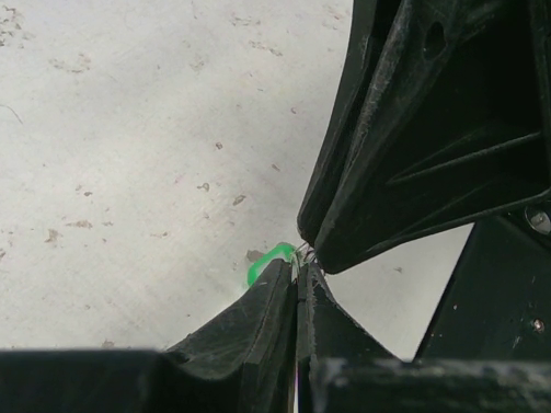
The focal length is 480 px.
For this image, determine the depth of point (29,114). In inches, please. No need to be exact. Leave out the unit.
12
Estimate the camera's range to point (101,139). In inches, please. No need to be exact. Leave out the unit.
12
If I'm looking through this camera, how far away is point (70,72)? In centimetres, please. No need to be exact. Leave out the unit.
33
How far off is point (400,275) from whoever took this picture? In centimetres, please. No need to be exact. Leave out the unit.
34
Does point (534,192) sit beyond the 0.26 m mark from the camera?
No
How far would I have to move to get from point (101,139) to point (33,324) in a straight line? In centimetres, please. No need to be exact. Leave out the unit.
12
